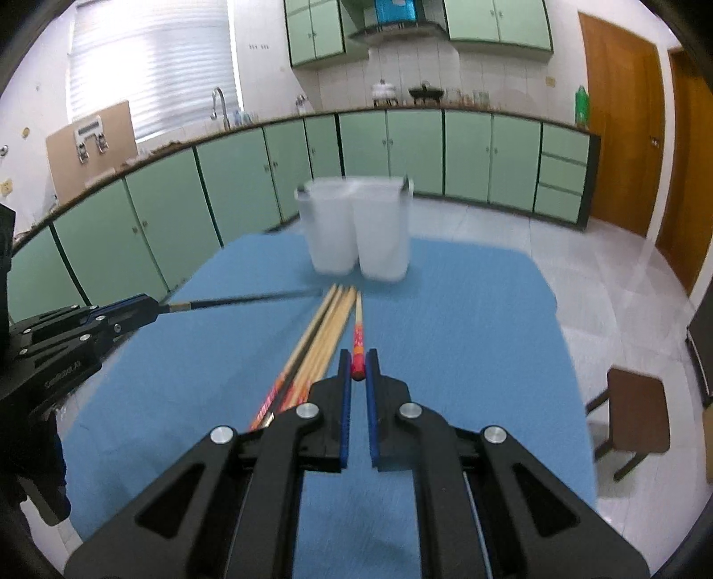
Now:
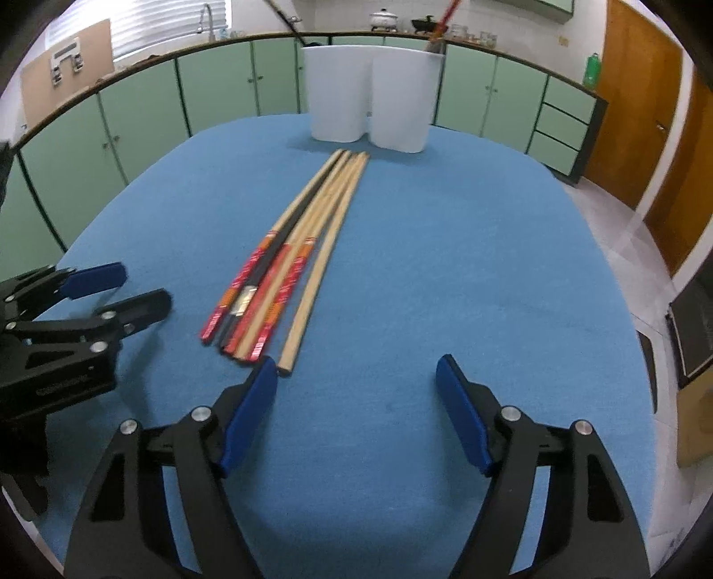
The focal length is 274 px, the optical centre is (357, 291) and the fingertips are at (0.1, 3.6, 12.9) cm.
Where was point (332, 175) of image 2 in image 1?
[326, 318]
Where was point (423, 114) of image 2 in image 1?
[399, 247]
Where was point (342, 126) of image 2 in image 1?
[337, 258]
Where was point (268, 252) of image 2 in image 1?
[280, 392]
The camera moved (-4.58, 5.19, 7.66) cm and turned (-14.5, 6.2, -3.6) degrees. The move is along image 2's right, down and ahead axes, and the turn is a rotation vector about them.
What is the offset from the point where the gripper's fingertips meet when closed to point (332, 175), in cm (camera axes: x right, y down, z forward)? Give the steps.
Same point in image 1: (326, 318)
Lens distortion: too large to triangulate
Estimated depth ≈ 22.8 cm
Right of the camera ≈ -2.3 cm
Down from the camera ≈ -10.4 cm
From the fingertips = (right, down, depth) − fingertips = (-2.3, -10.4, 22.8) − (0.1, 3.6, 12.9) = (-2.4, -14.0, 9.9) cm
Between the fingers? no
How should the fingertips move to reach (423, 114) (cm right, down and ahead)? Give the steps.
Same point in image 1: (399, 247)
Lens distortion: too large to triangulate
Estimated depth ≈ 24.1 cm
Right of the camera ≈ 7.0 cm
Down from the camera ≈ -18.9 cm
From the fingertips = (right, down, depth) − fingertips = (7.0, -18.9, 24.1) − (0.1, 3.6, 12.9) = (6.9, -22.5, 11.2) cm
Between the fingers? no
